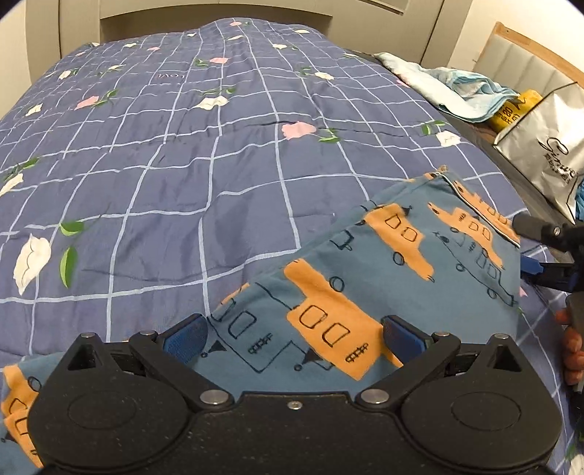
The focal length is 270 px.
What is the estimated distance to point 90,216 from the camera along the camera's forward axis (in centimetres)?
17.6

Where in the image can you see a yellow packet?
[512,109]

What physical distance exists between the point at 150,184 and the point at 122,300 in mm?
110

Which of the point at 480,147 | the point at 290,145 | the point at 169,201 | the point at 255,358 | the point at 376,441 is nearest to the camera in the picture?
the point at 376,441

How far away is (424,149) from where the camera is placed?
1.071 ft

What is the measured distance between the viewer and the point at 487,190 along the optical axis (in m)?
0.28

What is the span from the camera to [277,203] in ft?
0.67

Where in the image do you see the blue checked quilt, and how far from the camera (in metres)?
(182, 153), 0.249 metres

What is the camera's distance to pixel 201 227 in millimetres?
192

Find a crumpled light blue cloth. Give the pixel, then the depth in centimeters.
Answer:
[457,87], 79.2 centimeters

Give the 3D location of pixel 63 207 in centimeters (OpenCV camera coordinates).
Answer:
(-20.0, -2.9, 17.7)

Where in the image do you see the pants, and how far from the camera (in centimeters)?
(384,278), 17.1 centimeters

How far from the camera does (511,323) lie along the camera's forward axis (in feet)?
0.55

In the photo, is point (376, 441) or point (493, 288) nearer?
point (376, 441)

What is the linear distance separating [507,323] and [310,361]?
175 mm

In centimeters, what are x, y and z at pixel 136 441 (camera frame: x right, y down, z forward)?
(-3.2, 4.0, 3.7)

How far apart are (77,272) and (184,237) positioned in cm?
8.6

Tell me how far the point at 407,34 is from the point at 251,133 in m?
1.87

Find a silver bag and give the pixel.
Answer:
(545, 153)

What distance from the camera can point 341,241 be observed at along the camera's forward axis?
0.18 m

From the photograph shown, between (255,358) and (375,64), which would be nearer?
(255,358)

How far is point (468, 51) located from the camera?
4.376 feet
